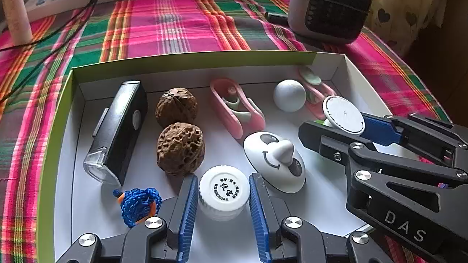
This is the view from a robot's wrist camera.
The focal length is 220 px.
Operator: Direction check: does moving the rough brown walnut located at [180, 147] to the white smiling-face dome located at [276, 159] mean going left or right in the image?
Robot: Right.
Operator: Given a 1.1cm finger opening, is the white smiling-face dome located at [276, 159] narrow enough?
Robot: No.
